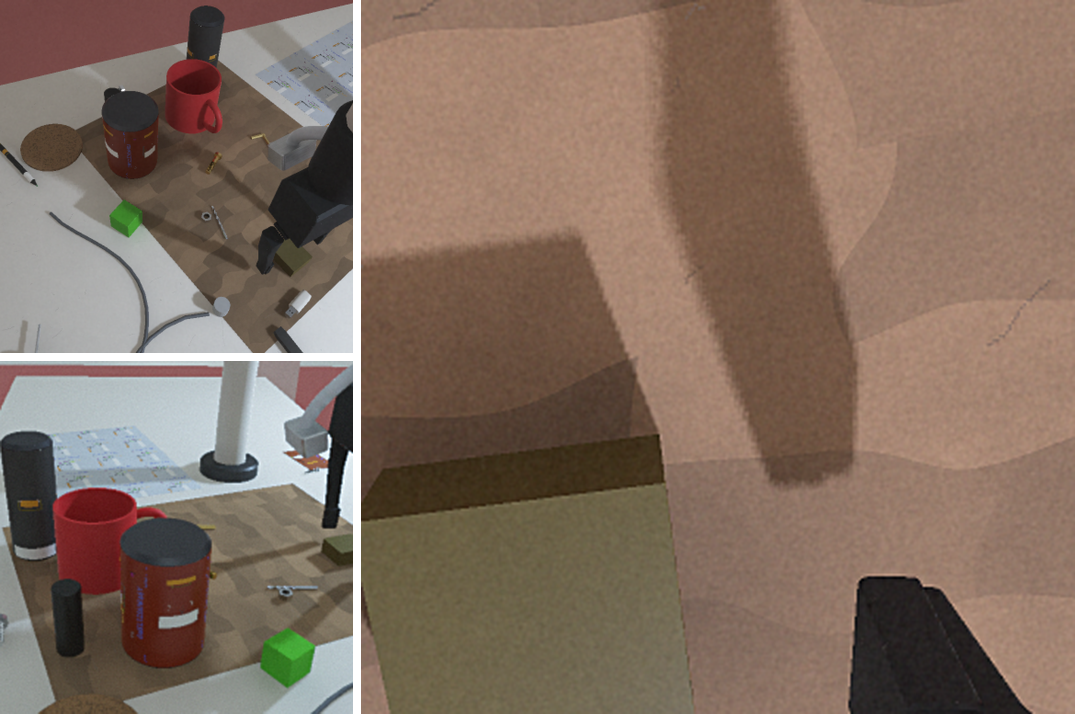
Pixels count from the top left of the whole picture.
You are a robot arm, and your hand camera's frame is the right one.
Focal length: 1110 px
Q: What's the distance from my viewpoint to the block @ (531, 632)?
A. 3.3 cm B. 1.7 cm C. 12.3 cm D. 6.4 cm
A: C. 12.3 cm
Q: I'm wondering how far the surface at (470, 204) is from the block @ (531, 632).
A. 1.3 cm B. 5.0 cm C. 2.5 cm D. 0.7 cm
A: B. 5.0 cm
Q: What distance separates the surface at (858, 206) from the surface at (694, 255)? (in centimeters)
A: 2.0 cm
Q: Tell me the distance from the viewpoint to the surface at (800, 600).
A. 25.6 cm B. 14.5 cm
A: B. 14.5 cm
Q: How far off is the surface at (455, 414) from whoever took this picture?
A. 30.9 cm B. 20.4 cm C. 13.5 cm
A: C. 13.5 cm
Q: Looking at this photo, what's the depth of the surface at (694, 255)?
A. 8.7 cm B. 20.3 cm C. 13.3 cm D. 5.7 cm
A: C. 13.3 cm
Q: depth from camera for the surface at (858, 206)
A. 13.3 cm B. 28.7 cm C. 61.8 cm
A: A. 13.3 cm
